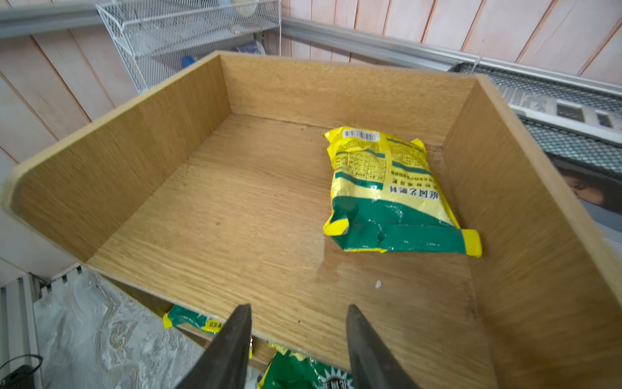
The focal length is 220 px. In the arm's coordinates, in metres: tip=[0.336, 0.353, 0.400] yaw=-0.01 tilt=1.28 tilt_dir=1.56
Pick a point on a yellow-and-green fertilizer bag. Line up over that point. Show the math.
Yellow-and-green fertilizer bag: pixel (387, 192)
Spot straight below the gripper: (302, 354)
Offset right in the picture ≈ 0.072 m
Offset up in the picture ≈ 0.099 m
Picture right, in the arm's axes = (cos(yaw), sin(yaw)) = (cos(-0.01), sin(-0.01)) = (1.000, -0.010)
Picture up, in the arm's axes = (-sin(yaw), cos(yaw)) = (0.010, 1.000)
Move = offset right × picture right + offset up × picture up = 0.072 × (1.000, -0.010) + 0.099 × (0.010, 1.000) = (0.073, 0.098) m
Goal = tip + move = (0.336, 0.353) + (0.073, 0.098) = (0.409, 0.451) m
Distance to move = √(0.073² + 0.098²) = 0.122 m
Lined up already (within 0.02 m)? 0.122 ≥ 0.02, so no
